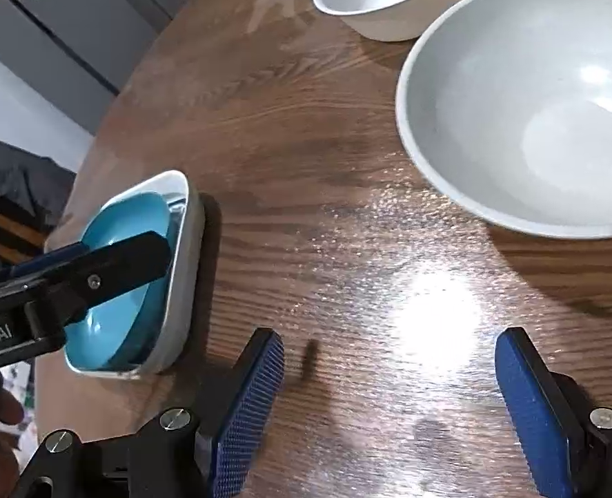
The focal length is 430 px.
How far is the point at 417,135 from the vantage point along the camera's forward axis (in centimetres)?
15.6

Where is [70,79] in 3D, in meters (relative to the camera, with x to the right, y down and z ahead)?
(-0.960, -0.628, 1.396)

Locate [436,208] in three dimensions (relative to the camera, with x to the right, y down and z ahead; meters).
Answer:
(0.063, -0.019, 0.200)

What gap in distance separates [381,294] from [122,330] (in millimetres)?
203

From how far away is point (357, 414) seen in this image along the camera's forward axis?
0.182 m

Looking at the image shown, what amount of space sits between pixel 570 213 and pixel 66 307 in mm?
192

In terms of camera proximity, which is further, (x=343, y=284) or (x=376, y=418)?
(x=343, y=284)

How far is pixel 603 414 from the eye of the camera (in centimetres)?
6.6

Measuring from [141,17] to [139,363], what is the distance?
1.195 m

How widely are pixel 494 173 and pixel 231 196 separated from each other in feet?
0.597

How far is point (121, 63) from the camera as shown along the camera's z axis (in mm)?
1284

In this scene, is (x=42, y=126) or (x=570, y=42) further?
(x=42, y=126)

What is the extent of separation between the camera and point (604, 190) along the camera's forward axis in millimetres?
153

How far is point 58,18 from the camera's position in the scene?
109.2 centimetres

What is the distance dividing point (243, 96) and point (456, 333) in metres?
0.266

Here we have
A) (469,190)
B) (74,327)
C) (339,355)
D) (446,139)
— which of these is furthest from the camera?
(74,327)

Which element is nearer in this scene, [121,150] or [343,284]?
[343,284]

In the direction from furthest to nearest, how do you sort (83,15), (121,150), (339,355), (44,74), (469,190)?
(44,74) > (83,15) > (121,150) > (339,355) > (469,190)

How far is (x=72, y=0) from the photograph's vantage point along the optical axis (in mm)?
1022

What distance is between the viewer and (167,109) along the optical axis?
42.3 cm

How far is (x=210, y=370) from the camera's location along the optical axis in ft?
0.793

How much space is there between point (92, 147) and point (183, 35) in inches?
7.62

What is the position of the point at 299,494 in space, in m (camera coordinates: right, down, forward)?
(-0.008, 0.118, 0.182)
